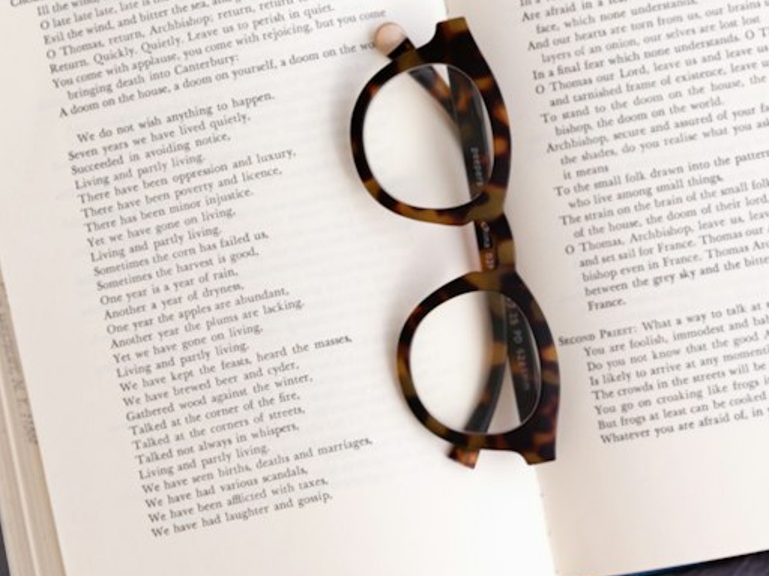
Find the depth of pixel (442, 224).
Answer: 754 millimetres or so.
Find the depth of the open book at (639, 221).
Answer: 757 millimetres or so.
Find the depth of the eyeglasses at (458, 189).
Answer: 760 millimetres or so.
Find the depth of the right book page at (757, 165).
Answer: 756 millimetres or so.
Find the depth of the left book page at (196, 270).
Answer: 762 millimetres or so.
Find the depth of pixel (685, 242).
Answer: 756 millimetres or so.
